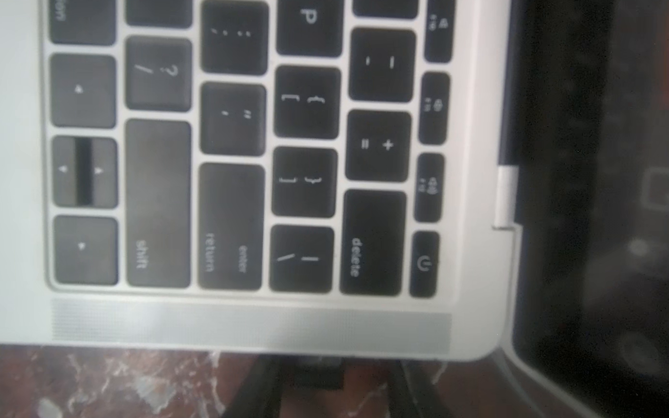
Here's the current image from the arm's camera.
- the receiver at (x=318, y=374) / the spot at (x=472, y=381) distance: 5.0 cm
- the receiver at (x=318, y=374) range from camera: 9.2 cm
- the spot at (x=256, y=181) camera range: 8.1 cm
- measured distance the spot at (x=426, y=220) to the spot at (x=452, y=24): 4.6 cm
